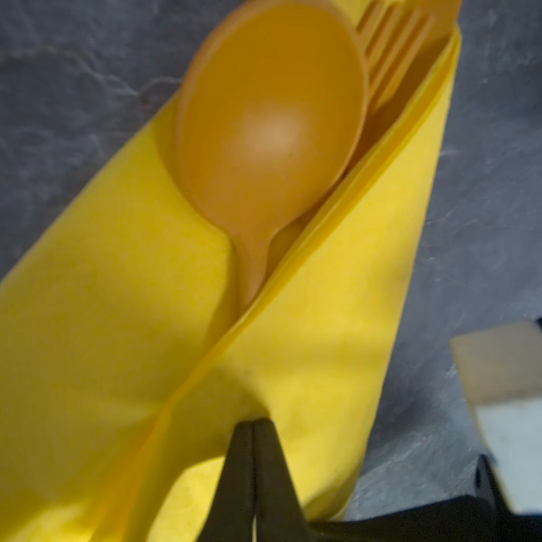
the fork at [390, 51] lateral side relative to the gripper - Right.
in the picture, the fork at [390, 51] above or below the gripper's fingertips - Above.
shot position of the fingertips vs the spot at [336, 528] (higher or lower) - Higher.
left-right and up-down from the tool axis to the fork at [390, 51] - Right 35 millimetres, then up 98 millimetres.
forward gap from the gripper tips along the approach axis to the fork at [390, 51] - 25 millimetres.
